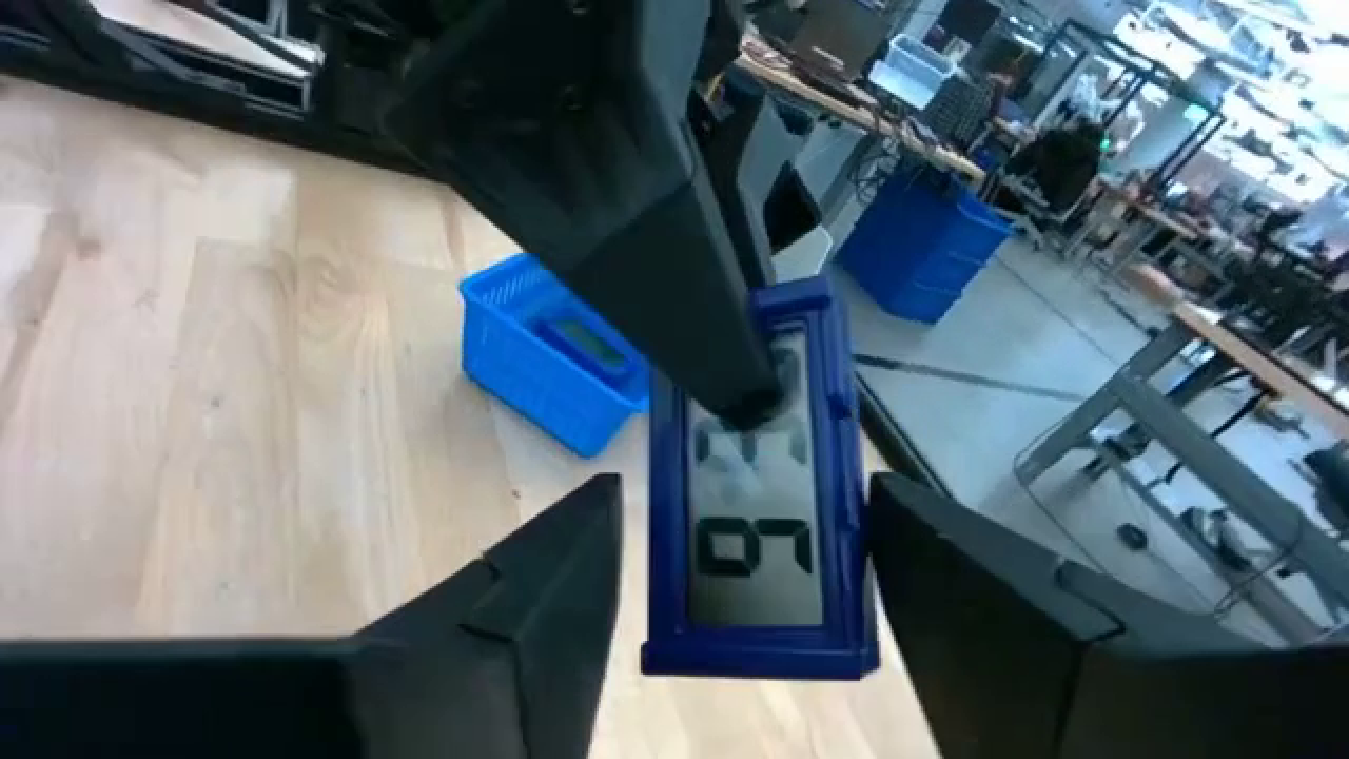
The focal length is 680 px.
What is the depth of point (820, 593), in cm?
9.7
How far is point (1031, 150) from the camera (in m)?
5.212
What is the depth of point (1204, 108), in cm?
455.6
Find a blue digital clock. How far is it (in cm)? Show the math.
Pixel: (761, 612)
Edges: (650, 477), (861, 477)
Size in pixels = 861 − 650 = 211 px
Physical size ≈ 3.3 cm
Depth = focal length × physical size ÷ size in pixels = 680 × 3.3 ÷ 211 = 10.6 cm
